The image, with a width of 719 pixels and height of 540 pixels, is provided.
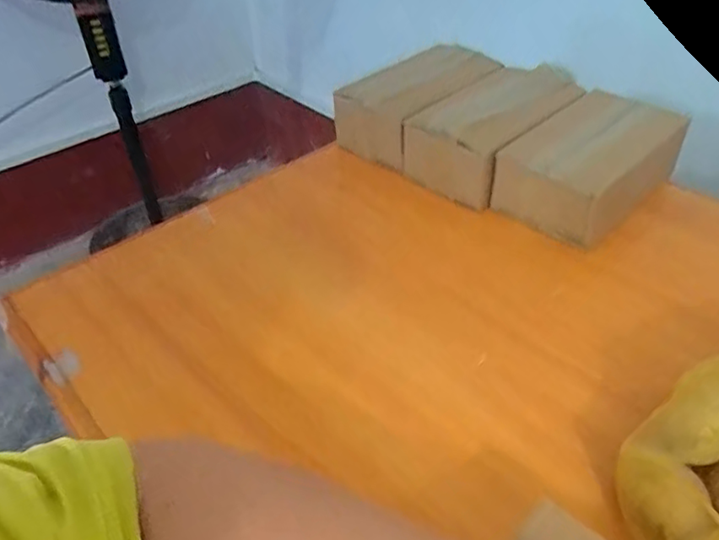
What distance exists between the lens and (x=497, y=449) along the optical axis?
0.426 m

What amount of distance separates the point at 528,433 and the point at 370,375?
126 millimetres

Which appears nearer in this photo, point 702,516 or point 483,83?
point 702,516

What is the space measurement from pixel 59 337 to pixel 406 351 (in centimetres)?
36.5

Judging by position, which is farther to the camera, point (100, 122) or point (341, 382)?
point (100, 122)

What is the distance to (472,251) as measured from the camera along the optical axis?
58.9 centimetres

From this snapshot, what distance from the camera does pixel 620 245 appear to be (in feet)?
1.944

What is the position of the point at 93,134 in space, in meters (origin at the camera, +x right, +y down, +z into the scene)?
(-1.166, -0.593, 2.610)

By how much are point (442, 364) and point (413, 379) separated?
0.027 m

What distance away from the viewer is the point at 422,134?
0.653 metres

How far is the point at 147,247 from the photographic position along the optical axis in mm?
650

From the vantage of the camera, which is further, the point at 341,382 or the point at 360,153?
the point at 360,153

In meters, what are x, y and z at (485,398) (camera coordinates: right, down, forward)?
(0.096, 0.098, 0.454)

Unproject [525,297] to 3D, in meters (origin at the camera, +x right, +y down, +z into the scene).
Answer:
(0.148, 0.025, 0.533)

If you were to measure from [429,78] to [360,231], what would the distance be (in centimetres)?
28.3

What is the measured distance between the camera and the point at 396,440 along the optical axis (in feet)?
1.425

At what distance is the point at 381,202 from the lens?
671 mm

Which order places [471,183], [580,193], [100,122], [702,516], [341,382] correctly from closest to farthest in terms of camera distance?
[702,516] → [341,382] → [580,193] → [471,183] → [100,122]

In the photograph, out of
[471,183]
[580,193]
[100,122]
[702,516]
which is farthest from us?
[100,122]

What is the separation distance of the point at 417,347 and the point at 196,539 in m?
0.289

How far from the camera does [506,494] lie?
40.4cm

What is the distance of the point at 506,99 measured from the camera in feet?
2.340

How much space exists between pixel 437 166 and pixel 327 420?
0.325m
